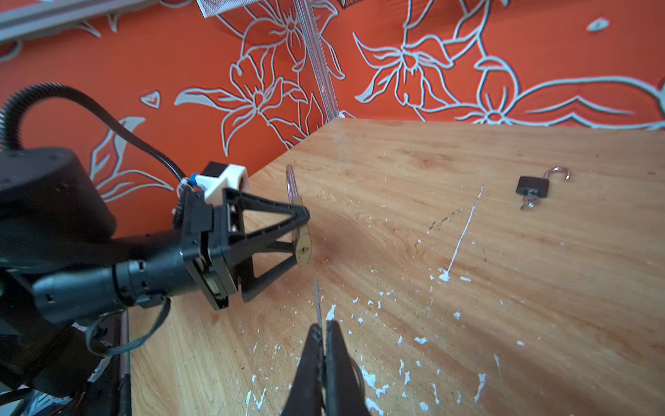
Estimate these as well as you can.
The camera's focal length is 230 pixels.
Quick one: pixel x=54, y=339 nearer the lens than pixel x=65, y=211?
Answer:
Nope
If I'm looking through this camera, how far away is pixel x=205, y=219? Answer in m.
Answer:
0.186 meters
Work out how far pixel x=305, y=384 is from the camera's viewpoint. Answer in m.
Answer:
0.064 meters
Need depth of pixel x=365, y=204 from the camera. Answer in m.
Answer:
0.418 meters
How far from the camera would you say pixel x=315, y=112 is? Answer in m.
Answer:
0.828 meters
